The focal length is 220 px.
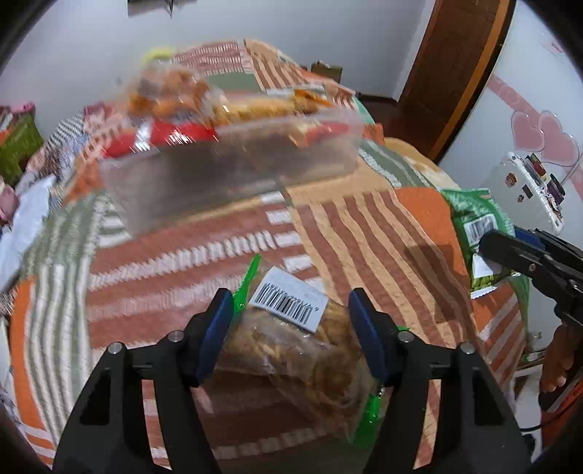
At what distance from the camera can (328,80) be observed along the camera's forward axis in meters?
0.445

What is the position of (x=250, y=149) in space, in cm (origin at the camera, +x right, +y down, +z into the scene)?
(-3.5, -7.1, 17.5)

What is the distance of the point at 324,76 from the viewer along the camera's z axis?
1.157 m

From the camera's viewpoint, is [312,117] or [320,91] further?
[320,91]

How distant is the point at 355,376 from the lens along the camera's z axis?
9.7 cm

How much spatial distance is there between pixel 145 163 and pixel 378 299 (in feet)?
0.656

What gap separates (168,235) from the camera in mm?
173

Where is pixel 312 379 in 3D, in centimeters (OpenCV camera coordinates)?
(1.0, 7.3, 9.7)

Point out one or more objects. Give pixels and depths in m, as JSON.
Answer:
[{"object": "green bag", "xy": [477, 219], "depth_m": 0.103}, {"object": "patchwork blanket", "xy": [364, 233], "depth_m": 0.193}]

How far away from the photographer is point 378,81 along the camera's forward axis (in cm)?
163.5

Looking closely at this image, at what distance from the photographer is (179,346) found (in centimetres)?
6.7

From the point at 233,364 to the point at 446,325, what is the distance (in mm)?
155

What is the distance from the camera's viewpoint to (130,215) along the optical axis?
15.3cm

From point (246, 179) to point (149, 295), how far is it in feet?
0.421

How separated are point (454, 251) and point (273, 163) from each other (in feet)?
0.659

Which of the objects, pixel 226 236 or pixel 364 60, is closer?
pixel 226 236

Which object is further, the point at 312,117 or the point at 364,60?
the point at 364,60

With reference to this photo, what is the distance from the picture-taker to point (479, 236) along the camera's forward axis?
0.332 feet
